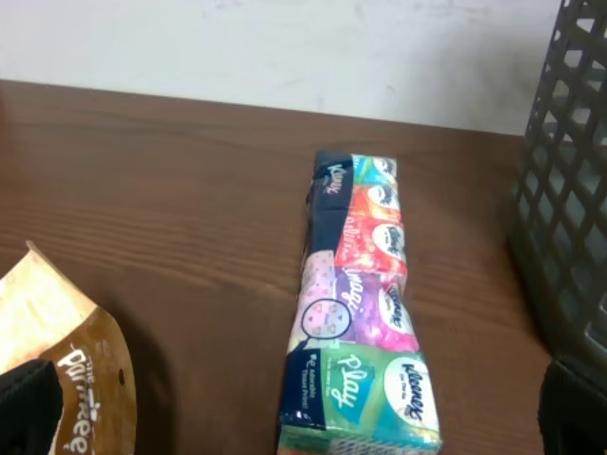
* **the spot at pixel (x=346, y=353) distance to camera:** 0.221 meters
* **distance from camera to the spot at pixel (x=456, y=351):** 0.307 meters
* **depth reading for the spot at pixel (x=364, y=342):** 0.227 meters
